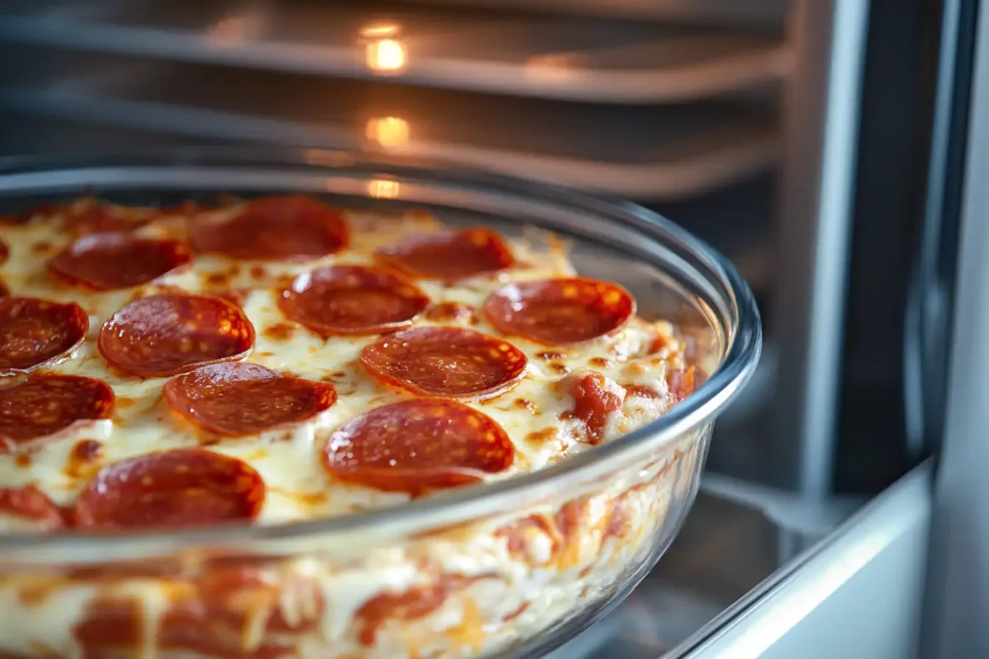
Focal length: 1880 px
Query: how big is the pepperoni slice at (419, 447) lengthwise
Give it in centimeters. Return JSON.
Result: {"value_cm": 3.9}
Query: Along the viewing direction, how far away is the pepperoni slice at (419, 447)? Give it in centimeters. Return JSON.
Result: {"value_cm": 39.0}
